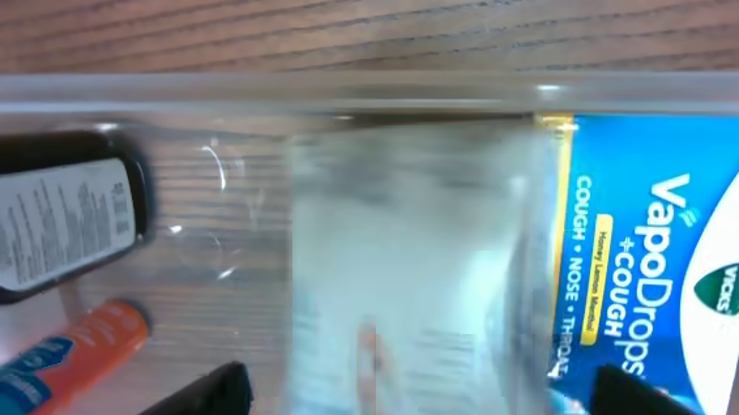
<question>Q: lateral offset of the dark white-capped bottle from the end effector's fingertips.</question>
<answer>left by 12.0 centimeters</answer>
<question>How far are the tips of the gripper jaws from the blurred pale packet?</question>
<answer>5.2 centimeters</answer>
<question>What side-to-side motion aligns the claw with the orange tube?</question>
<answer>left by 13.8 centimeters</answer>
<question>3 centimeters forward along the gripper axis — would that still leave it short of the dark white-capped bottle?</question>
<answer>yes</answer>
